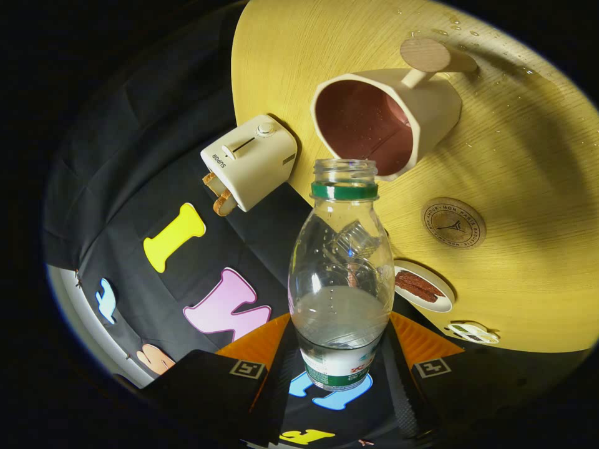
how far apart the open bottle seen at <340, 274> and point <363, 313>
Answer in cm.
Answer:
2.7 centimetres
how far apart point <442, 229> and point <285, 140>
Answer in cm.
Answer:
32.9 centimetres
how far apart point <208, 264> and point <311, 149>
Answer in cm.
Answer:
55.6 centimetres
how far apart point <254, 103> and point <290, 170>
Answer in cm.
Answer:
22.3 centimetres
